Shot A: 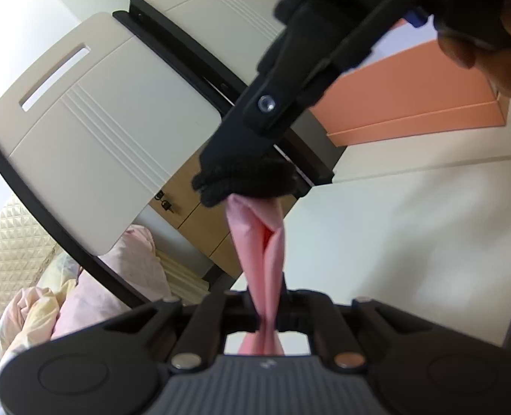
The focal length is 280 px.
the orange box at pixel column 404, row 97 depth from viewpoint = 0.301 m.
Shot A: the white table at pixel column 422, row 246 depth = 0.195 m.
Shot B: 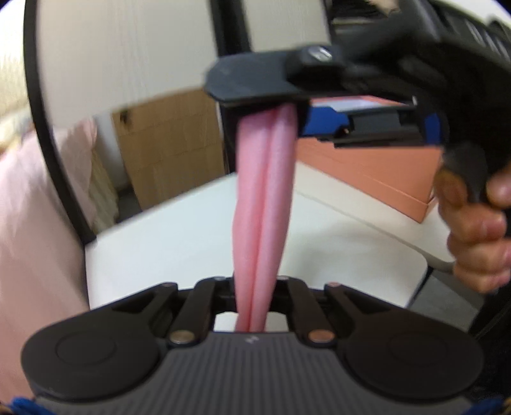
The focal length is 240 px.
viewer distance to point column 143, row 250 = 0.296 m.
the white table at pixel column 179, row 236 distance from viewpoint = 0.314 m.
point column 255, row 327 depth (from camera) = 0.096 m.
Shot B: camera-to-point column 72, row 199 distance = 0.263 m.
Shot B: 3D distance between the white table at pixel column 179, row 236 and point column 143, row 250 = 0.055 m.
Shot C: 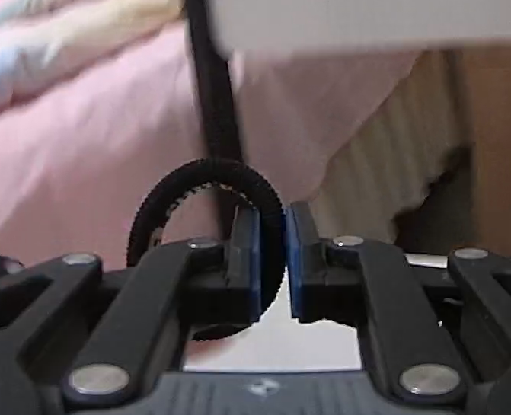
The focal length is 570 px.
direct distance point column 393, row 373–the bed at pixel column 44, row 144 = 0.419 m.
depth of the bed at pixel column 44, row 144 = 0.433 m.
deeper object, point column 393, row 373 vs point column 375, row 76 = Point column 375, row 76.
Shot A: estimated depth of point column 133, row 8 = 0.361 m.
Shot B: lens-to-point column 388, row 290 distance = 0.213 m.
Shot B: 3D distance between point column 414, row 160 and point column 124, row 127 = 0.761 m.
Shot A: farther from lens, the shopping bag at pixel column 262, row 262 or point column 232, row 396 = The shopping bag at pixel column 262, row 262.
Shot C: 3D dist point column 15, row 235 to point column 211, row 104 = 0.207 m.
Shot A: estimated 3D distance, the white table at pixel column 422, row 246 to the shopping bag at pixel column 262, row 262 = 0.161 m.
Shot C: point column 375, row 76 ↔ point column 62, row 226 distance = 0.555 m.
